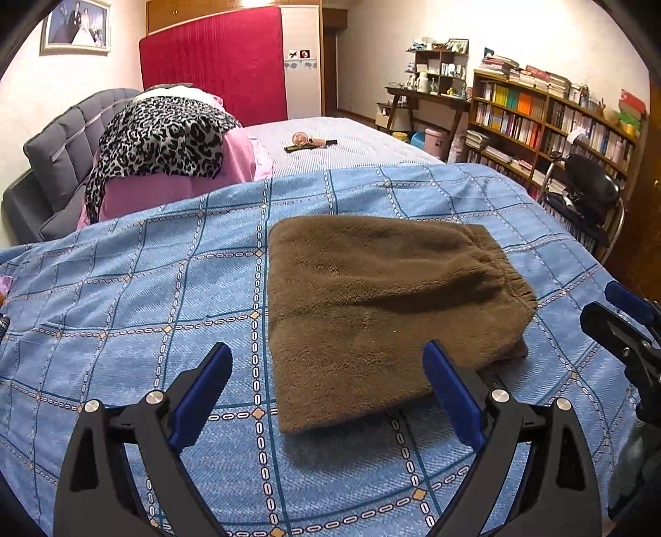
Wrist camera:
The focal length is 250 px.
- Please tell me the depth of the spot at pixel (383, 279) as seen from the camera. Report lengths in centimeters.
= 24.9
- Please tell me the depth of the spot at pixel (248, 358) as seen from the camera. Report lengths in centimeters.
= 26.8
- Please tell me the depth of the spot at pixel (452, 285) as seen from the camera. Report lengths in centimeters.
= 23.7
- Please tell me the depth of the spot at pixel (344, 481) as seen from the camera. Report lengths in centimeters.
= 17.0
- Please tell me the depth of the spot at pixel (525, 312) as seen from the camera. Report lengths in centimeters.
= 21.4
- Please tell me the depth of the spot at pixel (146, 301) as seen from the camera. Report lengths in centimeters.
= 31.9
